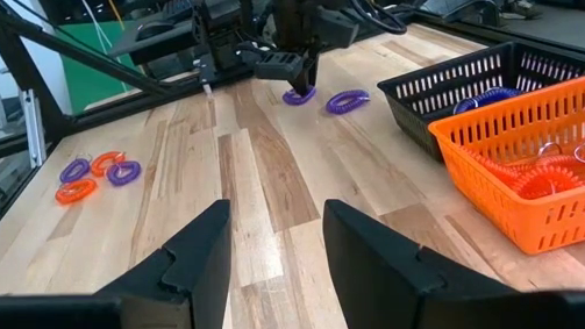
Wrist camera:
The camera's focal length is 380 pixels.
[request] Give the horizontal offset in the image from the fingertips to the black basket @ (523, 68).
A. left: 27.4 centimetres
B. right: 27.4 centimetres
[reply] B. right: 27.4 centimetres
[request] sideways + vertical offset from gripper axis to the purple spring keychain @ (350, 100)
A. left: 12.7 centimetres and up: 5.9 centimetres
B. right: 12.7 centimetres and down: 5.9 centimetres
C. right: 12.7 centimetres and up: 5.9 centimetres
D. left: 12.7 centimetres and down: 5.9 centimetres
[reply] B. right: 12.7 centimetres and down: 5.9 centimetres
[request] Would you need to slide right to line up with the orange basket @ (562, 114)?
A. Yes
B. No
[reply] A. Yes
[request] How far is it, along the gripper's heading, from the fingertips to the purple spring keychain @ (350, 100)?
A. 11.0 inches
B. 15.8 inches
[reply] B. 15.8 inches
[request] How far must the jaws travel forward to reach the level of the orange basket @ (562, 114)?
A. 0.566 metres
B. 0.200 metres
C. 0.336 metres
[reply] B. 0.200 metres
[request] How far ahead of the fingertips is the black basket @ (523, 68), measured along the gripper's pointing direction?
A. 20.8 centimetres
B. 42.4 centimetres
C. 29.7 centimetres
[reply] C. 29.7 centimetres
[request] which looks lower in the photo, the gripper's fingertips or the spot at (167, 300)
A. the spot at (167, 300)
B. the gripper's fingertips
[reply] A. the spot at (167, 300)
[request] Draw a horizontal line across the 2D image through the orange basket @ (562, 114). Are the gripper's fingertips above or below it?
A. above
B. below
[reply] B. below
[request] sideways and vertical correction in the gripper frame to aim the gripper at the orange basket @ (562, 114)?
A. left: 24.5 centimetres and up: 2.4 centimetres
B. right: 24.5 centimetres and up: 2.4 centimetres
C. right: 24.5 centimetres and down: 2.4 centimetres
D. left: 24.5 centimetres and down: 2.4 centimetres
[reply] C. right: 24.5 centimetres and down: 2.4 centimetres
